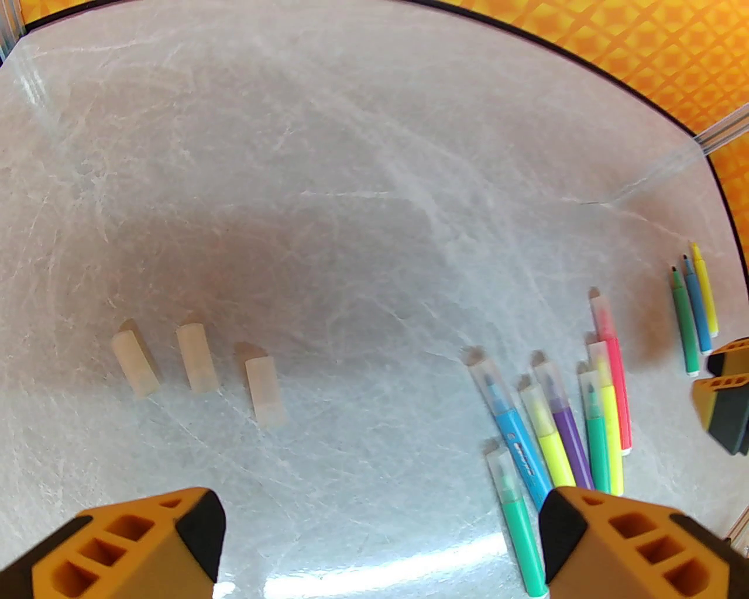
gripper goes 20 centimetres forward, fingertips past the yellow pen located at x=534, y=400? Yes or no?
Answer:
yes
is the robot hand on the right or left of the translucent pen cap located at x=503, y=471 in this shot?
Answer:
left
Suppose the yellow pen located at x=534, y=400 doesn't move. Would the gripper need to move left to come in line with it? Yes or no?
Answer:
no
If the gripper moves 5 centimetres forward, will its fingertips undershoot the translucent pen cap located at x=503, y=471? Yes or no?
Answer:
yes
